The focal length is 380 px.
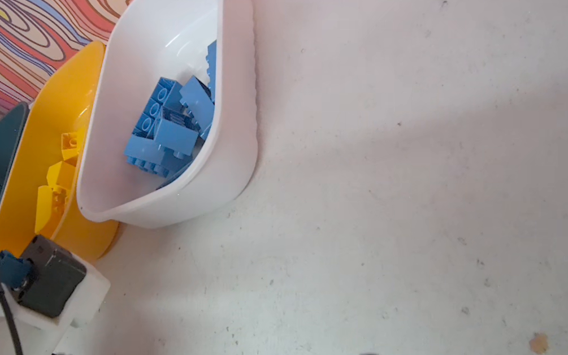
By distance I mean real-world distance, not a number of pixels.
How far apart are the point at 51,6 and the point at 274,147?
47.3 cm

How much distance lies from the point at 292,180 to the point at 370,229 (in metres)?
0.06

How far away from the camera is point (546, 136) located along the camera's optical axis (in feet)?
0.69

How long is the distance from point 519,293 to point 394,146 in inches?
3.60

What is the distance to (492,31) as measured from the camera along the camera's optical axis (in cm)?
24.2

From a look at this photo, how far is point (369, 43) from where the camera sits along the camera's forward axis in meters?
0.28

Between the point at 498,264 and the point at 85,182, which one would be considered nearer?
the point at 498,264

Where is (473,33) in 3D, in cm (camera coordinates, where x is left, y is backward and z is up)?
(-10.8, -24.7, 8.0)

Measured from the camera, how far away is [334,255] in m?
0.24

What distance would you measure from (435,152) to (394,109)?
0.125 ft

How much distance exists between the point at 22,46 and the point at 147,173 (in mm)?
446

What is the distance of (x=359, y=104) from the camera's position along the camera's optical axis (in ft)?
0.88

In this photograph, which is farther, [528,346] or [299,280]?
[299,280]

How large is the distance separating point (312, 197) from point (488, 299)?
4.15 inches

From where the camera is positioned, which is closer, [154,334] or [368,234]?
[368,234]

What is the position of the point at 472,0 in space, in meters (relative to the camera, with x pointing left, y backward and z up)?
(-0.111, -0.255, 0.102)

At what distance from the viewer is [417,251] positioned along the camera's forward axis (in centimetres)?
21.9

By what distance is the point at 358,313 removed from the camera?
0.22 metres

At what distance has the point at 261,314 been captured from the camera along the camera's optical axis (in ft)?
0.82

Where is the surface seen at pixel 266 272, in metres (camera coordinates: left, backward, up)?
(0.014, -0.258, -0.059)

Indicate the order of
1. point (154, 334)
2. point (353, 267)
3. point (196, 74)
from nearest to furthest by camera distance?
1. point (353, 267)
2. point (154, 334)
3. point (196, 74)

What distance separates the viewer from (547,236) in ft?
0.64

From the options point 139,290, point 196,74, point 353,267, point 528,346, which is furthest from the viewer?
point 196,74
